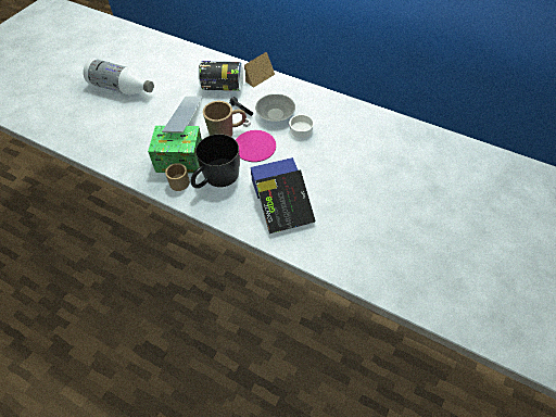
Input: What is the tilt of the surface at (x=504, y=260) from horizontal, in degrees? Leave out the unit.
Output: 0
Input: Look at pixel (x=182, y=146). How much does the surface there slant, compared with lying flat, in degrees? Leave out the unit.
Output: 1
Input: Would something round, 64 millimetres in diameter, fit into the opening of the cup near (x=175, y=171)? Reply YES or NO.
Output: NO
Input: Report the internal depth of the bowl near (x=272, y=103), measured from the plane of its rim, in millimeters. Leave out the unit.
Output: 23
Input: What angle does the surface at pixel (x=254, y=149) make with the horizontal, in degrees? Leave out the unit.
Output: 0
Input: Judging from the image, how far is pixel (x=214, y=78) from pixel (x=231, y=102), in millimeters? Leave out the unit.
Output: 76
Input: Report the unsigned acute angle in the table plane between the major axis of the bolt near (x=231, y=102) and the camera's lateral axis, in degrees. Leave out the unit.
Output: 44
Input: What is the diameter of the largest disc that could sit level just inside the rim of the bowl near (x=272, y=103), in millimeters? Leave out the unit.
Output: 96
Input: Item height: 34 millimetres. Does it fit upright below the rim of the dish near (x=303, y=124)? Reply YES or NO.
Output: NO
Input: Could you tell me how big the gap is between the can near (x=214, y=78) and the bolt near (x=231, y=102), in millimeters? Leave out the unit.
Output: 26
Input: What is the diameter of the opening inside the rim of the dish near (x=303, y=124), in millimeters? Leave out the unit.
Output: 55
